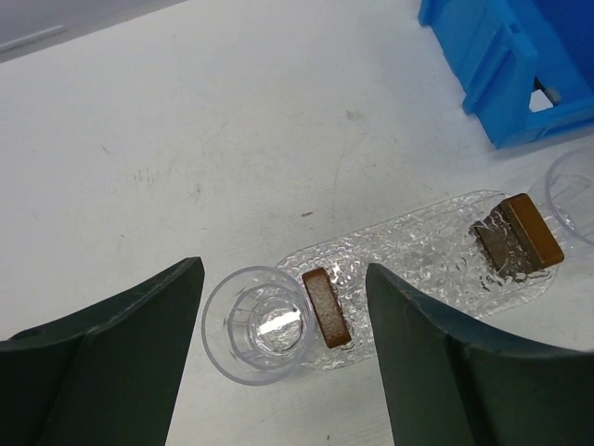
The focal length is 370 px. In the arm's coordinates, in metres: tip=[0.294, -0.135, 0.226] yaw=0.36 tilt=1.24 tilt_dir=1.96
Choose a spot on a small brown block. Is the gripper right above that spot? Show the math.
Small brown block: at (316, 279)
Where the gripper would land: (304, 311)
Offset right in the picture ≈ 0.010 m
Offset up in the picture ≈ 0.024 m
Picture right, in the arm's axes = (cos(yaw), sin(yaw)) = (cos(0.36), sin(0.36)) = (0.936, 0.352)
Picture up, in the arm's axes = (-sin(yaw), cos(yaw)) = (-0.352, 0.936)
Move = offset right * picture right + offset up * picture up = 0.010 * (0.936, 0.352) + 0.024 * (-0.352, 0.936) = (0.001, 0.026) m
New position = tip + move = (0.294, -0.135) + (0.001, 0.026) = (0.295, -0.109) m
Distance to move = sqrt(0.001^2 + 0.026^2) = 0.026 m
Lined up (within 0.02 m)? 0.026 >= 0.02, so no
